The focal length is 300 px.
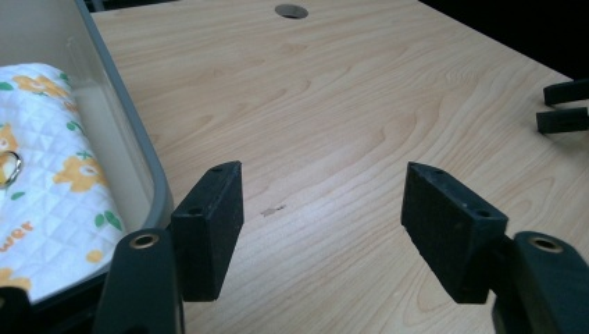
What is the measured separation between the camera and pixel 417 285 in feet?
0.651

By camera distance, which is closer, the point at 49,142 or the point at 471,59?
the point at 49,142

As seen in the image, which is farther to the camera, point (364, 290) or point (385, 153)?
point (385, 153)

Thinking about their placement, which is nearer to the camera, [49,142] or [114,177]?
[49,142]

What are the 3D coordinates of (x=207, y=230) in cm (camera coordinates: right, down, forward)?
(-2.0, 1.4, 6.9)

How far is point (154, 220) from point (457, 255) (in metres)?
0.095

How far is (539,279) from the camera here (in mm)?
53

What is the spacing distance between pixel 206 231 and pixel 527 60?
0.540 metres

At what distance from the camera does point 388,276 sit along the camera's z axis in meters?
0.200

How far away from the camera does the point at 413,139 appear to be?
0.291m

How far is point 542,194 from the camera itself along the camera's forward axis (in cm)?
26.7

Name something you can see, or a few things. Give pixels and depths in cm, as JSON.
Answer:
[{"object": "cloth", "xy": [49, 188], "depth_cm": 17.1}]

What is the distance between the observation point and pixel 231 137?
26.2cm

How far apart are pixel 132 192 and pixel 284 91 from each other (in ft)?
0.569

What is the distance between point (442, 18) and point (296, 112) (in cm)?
36.8

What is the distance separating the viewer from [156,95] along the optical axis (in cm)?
28.5

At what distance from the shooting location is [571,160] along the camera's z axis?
0.303 m

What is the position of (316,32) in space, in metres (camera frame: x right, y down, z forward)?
(0.029, -0.181, 0.404)
